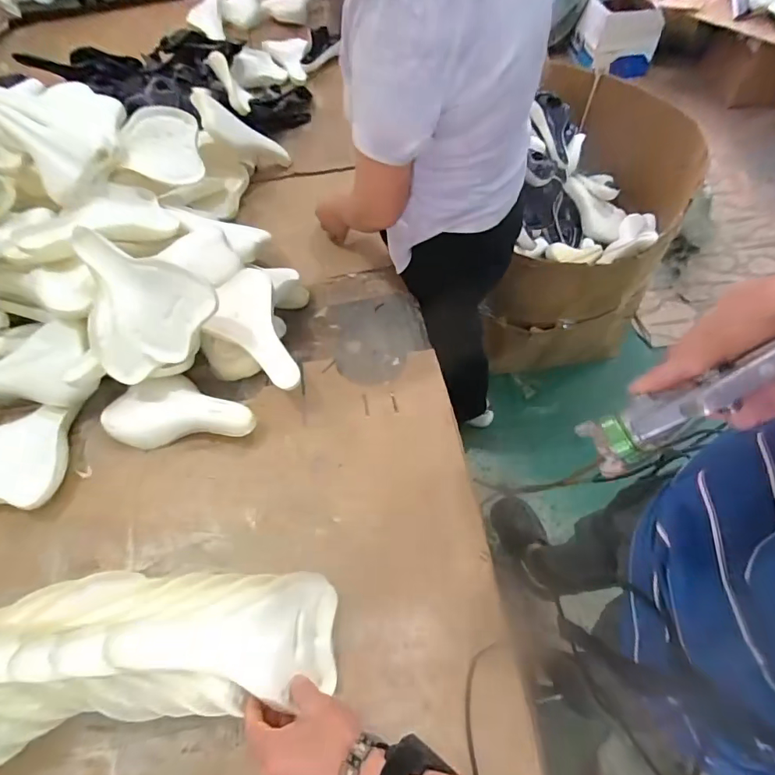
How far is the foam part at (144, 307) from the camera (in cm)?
68.2
